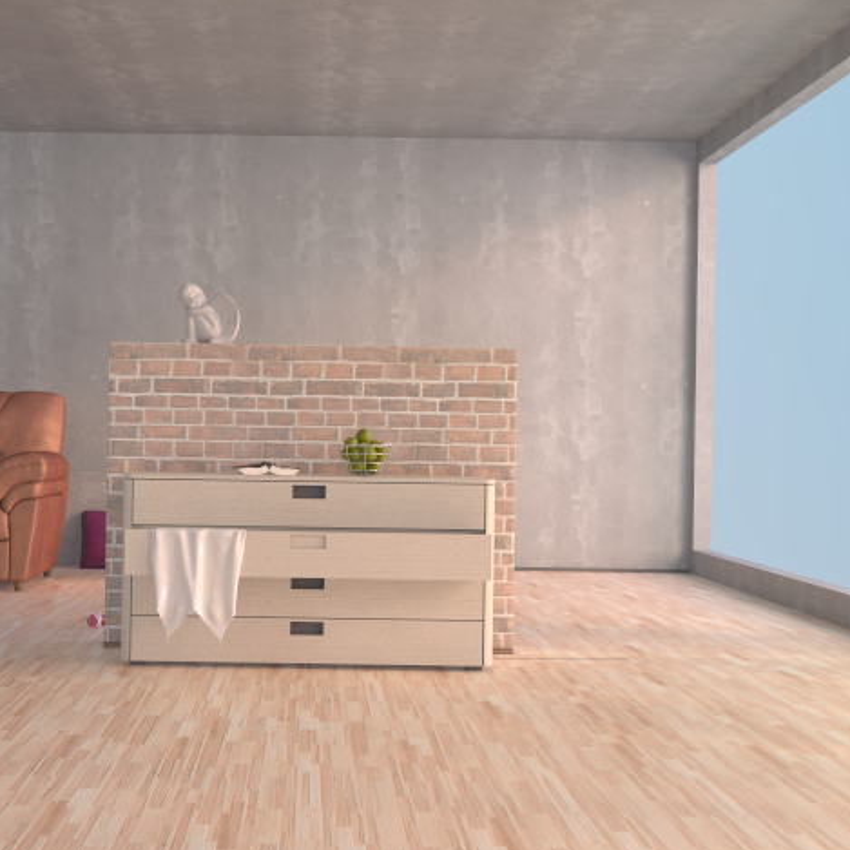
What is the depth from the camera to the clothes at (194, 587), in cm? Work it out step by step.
Edges: (220, 528), (220, 643)
Actual span parallel to the image plane ≈ 35.0 cm
Apparent span = 643 - 528 = 115 px
Focal length ≈ 1610 px
Depth = focal length * actual span / apparent span = 1610 * 35.0 / 115 = 490.0 cm
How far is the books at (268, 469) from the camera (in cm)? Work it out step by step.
Edges: (235, 468), (299, 469)
Actual span parallel to the image plane ≈ 20.8 cm
Apparent span = sqrt((299 - 235)^2 + (469 - 468)^2) = 64 px
Depth = focal length * actual span / apparent span = 1610 * 20.8 / 64 = 523.2 cm
